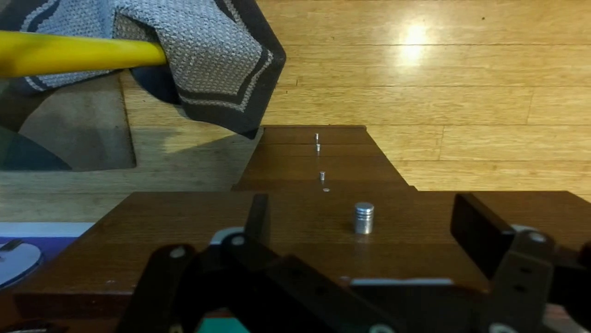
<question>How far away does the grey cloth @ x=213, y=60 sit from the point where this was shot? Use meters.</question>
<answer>In this image, the depth of the grey cloth @ x=213, y=60 is roughly 0.990 meters.</answer>
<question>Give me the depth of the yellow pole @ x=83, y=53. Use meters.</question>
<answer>From the lens, the yellow pole @ x=83, y=53 is about 0.654 meters away.</answer>
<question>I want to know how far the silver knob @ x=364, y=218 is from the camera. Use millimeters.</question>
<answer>Seen from the camera, the silver knob @ x=364, y=218 lies at a depth of 200 millimeters.</answer>
